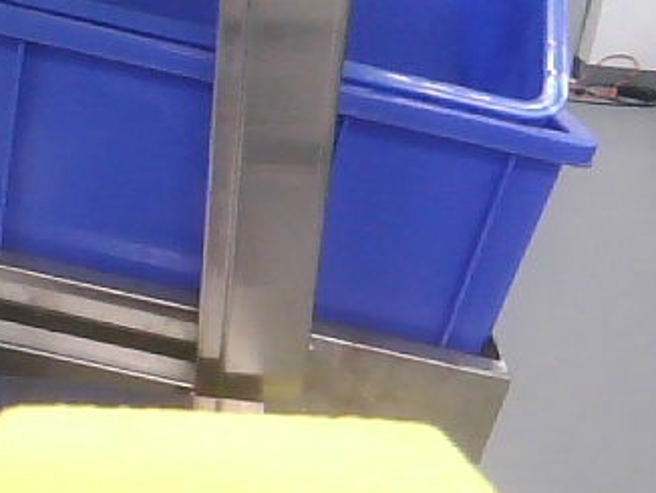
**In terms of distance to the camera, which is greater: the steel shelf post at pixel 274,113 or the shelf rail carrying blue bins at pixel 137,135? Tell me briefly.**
It's the shelf rail carrying blue bins.

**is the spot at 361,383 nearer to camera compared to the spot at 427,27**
Yes

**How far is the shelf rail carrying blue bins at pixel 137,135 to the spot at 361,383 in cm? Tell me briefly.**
approx 20 centimetres

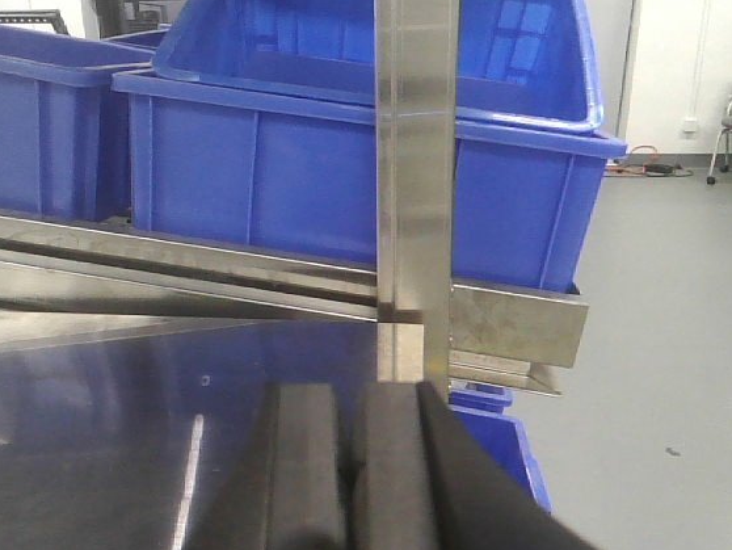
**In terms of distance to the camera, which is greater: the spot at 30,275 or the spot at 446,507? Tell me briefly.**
It's the spot at 30,275.

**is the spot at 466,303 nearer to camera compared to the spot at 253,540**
No

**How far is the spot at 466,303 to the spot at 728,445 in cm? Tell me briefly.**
approx 125 centimetres

